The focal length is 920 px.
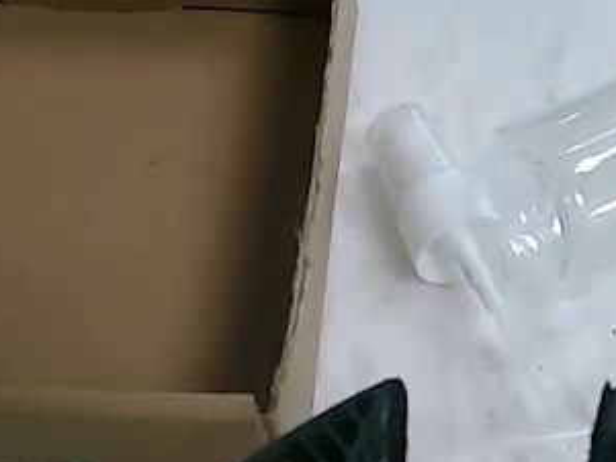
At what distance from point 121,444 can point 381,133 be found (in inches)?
4.32

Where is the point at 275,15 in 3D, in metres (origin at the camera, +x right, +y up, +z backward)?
(-0.009, 0.063, -0.280)

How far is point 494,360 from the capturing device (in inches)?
8.19

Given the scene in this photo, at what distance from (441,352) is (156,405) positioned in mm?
83

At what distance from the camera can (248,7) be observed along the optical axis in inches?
10.97

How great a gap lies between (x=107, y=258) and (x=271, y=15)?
9.1cm

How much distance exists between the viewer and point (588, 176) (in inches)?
9.26

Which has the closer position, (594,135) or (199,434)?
(199,434)

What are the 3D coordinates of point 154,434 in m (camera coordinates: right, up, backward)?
(-0.024, -0.033, -0.154)

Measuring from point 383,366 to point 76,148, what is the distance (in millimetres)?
104

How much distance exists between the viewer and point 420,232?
21.0cm

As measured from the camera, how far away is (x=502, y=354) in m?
0.208

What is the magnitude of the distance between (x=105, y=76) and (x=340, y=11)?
0.081 metres

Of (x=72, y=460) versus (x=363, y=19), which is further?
(x=363, y=19)

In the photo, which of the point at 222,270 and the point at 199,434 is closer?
the point at 199,434

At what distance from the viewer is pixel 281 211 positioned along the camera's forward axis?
0.239 m

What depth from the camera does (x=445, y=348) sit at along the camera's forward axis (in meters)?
0.211

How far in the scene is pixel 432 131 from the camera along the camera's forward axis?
25.2 centimetres

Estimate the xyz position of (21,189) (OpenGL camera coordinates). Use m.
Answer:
(-0.071, 0.010, -0.251)

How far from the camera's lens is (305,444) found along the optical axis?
0.392 feet

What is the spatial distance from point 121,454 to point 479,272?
0.091 metres
